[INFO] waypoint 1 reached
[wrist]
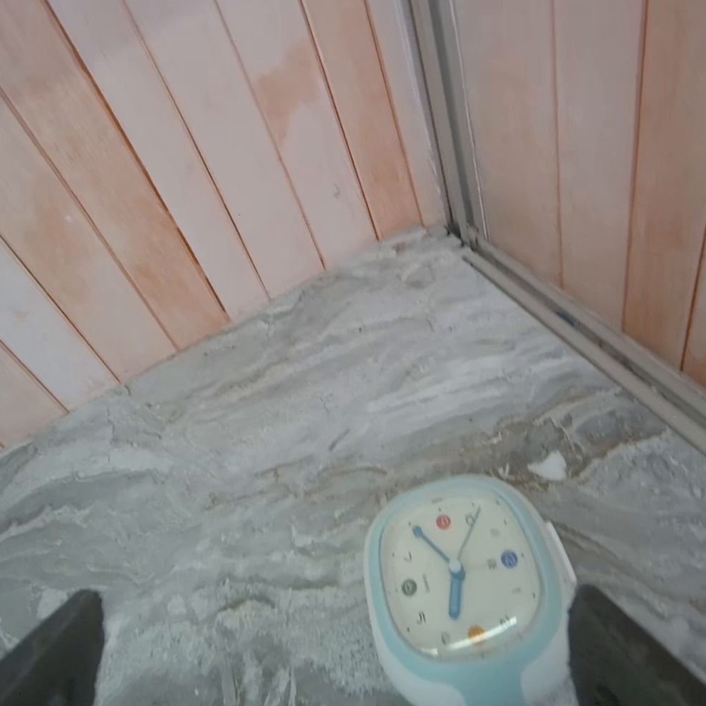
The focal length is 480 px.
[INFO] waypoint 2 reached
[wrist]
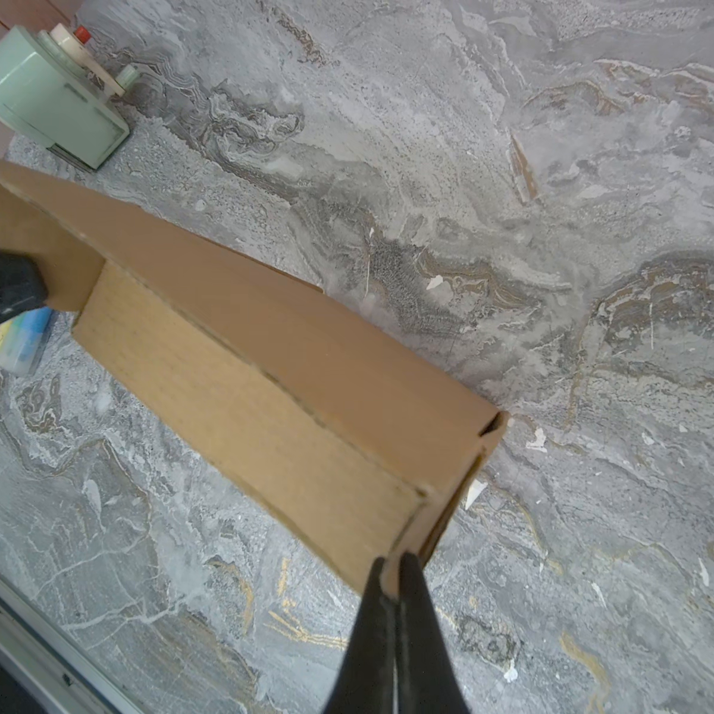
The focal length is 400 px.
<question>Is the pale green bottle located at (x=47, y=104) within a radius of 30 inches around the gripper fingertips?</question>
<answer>yep</answer>
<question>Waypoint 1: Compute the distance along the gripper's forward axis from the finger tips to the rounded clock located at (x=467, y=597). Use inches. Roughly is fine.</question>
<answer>3</answer>
